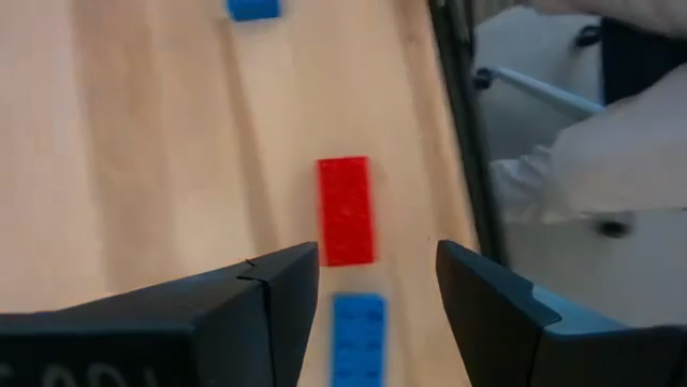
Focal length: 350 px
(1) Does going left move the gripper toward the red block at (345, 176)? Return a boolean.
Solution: True
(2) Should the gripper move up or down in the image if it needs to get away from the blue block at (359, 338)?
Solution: up
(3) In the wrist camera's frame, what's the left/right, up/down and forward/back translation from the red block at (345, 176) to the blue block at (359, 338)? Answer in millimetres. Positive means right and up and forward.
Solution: [+8, -94, -8]
